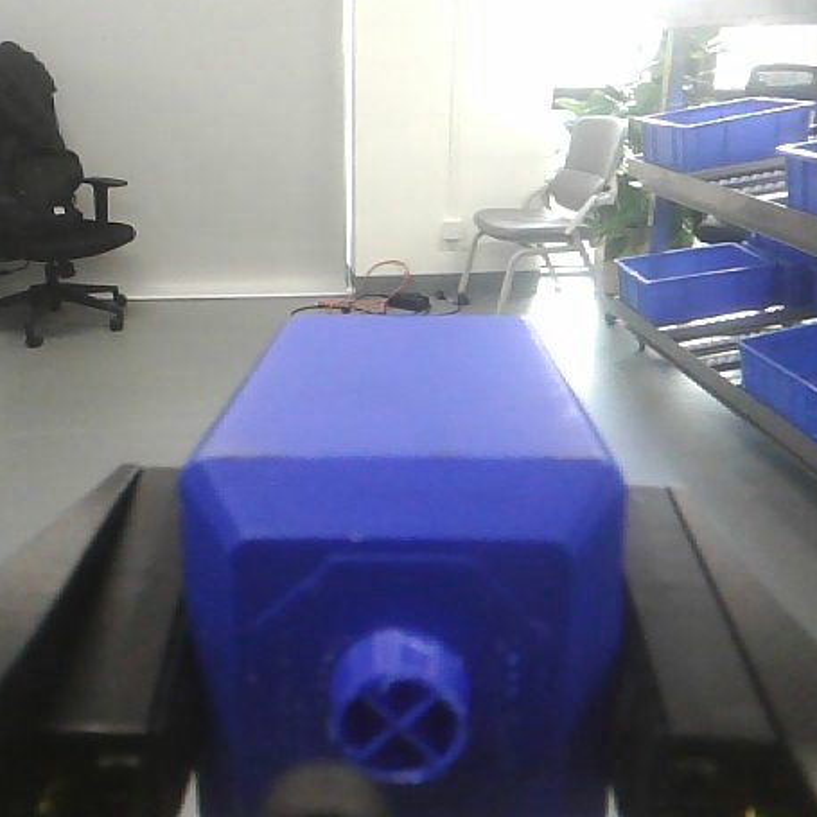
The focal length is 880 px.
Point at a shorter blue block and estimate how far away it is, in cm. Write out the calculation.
Pixel: (401, 478)
Endpoints: (184, 564), (622, 564)
Apparent span = 622 - 184 = 438 px
Physical span ≈ 3.9 cm
Distance = focal length · physical span / apparent span = 880 · 3.9 / 438 = 7.8 cm
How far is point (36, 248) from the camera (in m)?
3.260
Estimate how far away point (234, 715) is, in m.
0.077
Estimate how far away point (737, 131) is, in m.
2.373
